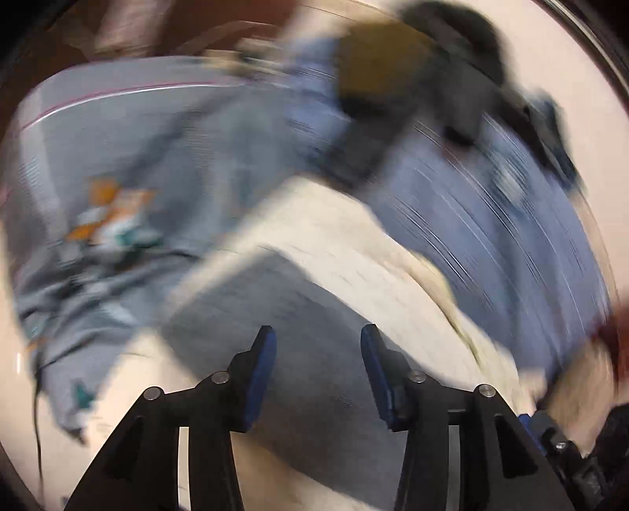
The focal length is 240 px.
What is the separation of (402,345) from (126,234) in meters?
0.34

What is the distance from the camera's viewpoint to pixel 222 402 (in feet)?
0.21

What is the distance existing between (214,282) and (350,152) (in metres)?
0.32

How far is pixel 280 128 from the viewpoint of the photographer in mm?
379

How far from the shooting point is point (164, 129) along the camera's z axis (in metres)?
0.20

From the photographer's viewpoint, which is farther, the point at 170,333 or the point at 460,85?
the point at 460,85

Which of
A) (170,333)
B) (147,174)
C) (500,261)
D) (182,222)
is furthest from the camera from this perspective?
(500,261)

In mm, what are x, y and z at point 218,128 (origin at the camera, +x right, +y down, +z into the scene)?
(-136, -192, 274)

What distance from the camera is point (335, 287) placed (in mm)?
302

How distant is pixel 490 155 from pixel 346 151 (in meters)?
0.30

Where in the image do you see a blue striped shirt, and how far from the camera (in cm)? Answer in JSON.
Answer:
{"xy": [491, 220], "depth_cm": 39.1}

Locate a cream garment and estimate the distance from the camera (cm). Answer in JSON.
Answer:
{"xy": [354, 243], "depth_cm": 38.8}

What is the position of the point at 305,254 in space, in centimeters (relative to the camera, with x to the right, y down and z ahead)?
(-1.6, -1.7, 31.3)

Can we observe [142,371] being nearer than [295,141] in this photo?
Yes

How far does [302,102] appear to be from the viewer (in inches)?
15.67

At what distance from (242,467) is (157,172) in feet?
0.93

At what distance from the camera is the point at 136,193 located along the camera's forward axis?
0.600 ft

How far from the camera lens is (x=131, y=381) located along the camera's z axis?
0.390 feet

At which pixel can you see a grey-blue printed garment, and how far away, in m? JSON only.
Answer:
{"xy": [118, 188], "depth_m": 0.162}

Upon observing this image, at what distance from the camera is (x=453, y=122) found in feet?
1.06
